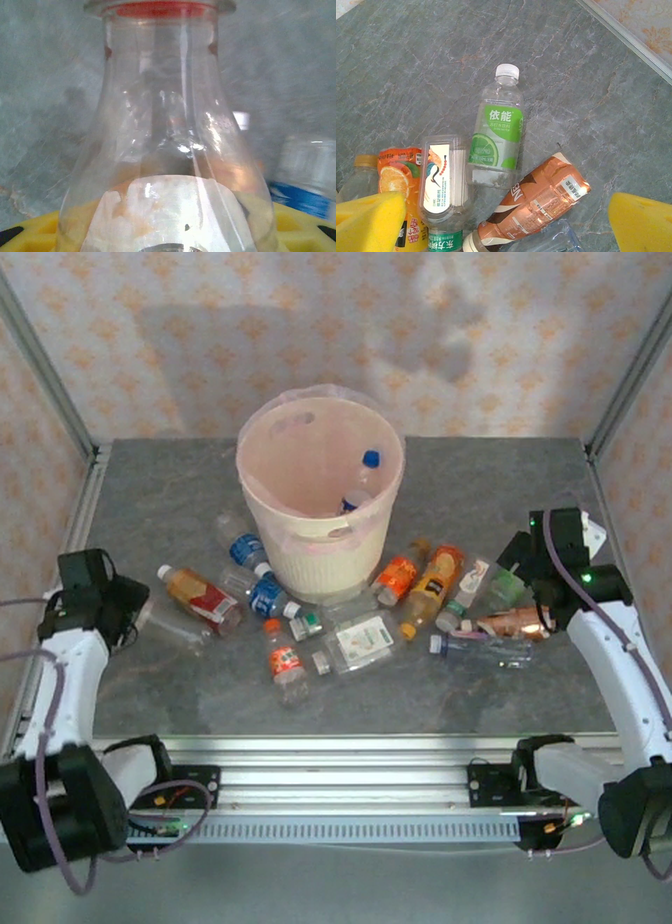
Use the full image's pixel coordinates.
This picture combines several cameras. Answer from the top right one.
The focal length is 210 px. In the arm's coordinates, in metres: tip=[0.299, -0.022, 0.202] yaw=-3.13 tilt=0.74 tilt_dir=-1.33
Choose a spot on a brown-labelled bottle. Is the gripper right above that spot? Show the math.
Brown-labelled bottle: pixel (538, 205)
Spot straight below the gripper: (532, 188)
Gap right in the image ≈ 0.006 m
Gap up in the image ≈ -0.016 m
Image right, in the arm's axes = (cos(yaw), sin(yaw)) = (cos(-3.13), sin(-3.13)) = (-1.000, -0.012)
Image up, in the arm's axes = (-sin(yaw), cos(yaw)) = (0.012, -1.000)
Move = gap right × image right + gap up × image up = 0.006 × (-1.000, -0.012) + (-0.016) × (0.012, -1.000) = (-0.006, 0.016) m
Goal = tip + move = (0.299, -0.022) + (-0.006, 0.016) = (0.293, -0.006) m
Length of the move = √((-0.006)² + 0.016²) = 0.017 m
Lined up (within 0.02 m)? 0.017 < 0.02, so yes
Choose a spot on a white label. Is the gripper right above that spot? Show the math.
White label: pixel (443, 183)
Spot straight below the gripper: (532, 188)
Gap right in the image ≈ -0.100 m
Gap up in the image ≈ 0.005 m
Image right, in the arm's axes = (cos(yaw), sin(yaw)) = (cos(-3.13), sin(-3.13)) = (-1.000, -0.012)
Image up, in the arm's axes = (-sin(yaw), cos(yaw)) = (0.012, -1.000)
Move = gap right × image right + gap up × image up = -0.100 × (-1.000, -0.012) + 0.005 × (0.012, -1.000) = (0.100, -0.004) m
Goal = tip + move = (0.299, -0.022) + (0.100, -0.004) = (0.399, -0.026) m
Length of the move = √(0.100² + (-0.004)²) = 0.100 m
Lined up (within 0.02 m)? 0.100 ≥ 0.02, so no
